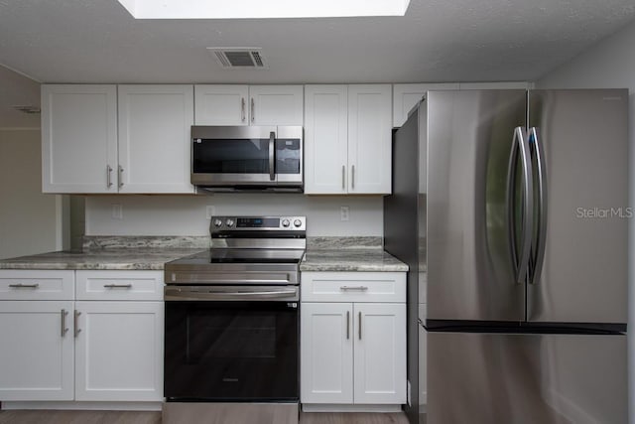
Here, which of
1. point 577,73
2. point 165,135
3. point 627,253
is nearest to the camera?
point 627,253

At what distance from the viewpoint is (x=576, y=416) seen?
5.12ft

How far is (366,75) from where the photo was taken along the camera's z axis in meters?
2.25

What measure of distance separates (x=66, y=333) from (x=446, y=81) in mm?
2855

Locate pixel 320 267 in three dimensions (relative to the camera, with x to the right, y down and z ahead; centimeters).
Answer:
(2, 32, 199)

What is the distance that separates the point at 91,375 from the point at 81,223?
3407mm

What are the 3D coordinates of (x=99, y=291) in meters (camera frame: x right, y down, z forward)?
(-1.28, 0.46, 2.03)

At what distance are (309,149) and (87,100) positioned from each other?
1571 millimetres

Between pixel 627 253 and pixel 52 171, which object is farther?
pixel 52 171

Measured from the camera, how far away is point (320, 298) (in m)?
1.99

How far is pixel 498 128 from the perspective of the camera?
1536 mm

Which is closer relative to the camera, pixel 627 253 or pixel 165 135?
pixel 627 253

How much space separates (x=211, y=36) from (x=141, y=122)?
978mm

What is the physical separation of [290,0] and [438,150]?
96 centimetres

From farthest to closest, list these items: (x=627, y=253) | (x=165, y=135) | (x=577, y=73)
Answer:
(x=165, y=135) → (x=577, y=73) → (x=627, y=253)

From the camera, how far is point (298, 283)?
196 centimetres

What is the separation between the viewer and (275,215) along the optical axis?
2.69 m

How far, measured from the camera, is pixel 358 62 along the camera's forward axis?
204 centimetres

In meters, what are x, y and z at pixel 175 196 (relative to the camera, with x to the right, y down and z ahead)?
(-1.11, -0.12, 2.70)

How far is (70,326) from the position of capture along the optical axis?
202cm

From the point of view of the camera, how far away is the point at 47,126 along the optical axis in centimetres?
238

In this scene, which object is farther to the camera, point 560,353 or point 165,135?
point 165,135

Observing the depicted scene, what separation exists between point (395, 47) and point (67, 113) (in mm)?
2220
